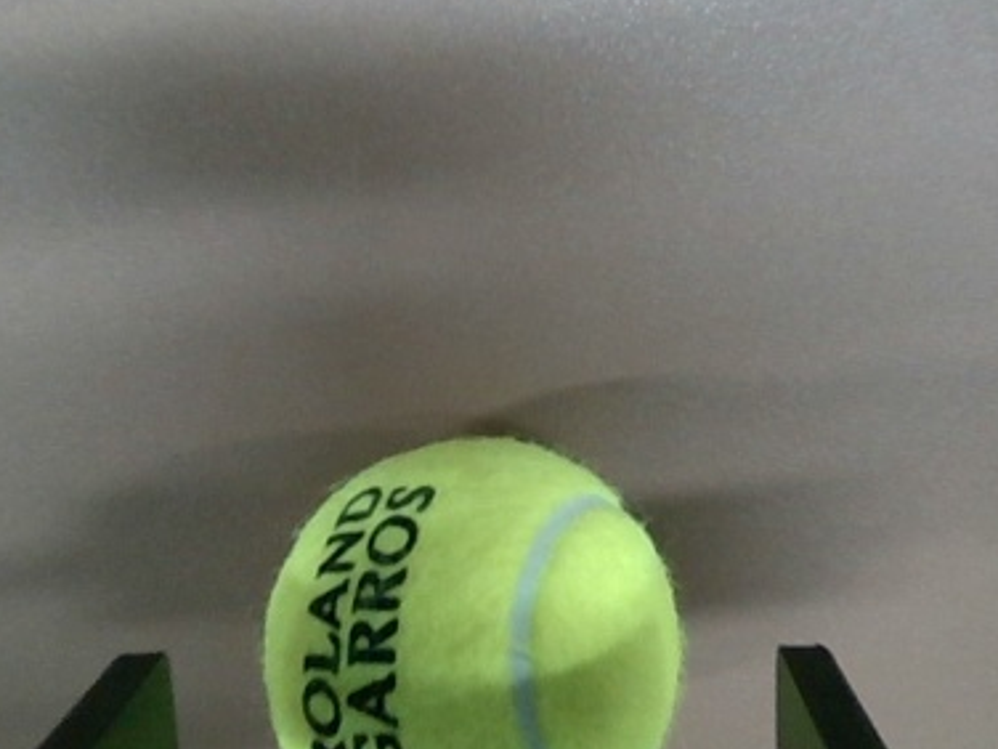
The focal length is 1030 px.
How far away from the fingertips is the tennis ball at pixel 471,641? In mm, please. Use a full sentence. The gap from the gripper tips to the tennis ball at pixel 471,641 is around 26 mm.
